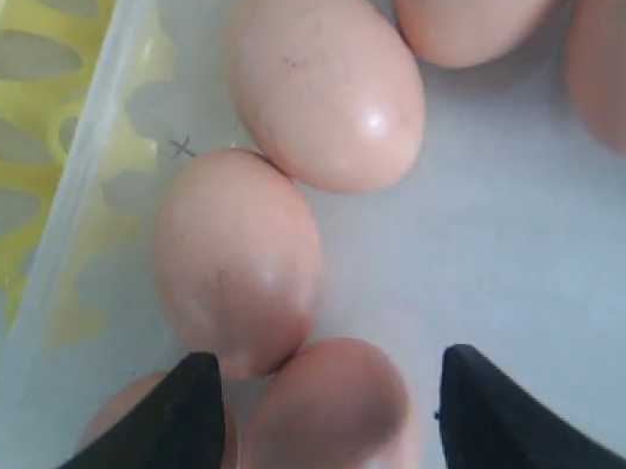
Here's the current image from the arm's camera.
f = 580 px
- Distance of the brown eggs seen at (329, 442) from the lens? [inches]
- 5.0 in
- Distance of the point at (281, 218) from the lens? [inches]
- 5.5 in
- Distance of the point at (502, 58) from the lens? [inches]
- 6.3 in
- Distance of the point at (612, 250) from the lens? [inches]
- 6.1 in
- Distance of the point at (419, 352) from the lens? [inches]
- 6.7 in
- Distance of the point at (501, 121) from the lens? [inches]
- 6.3 in
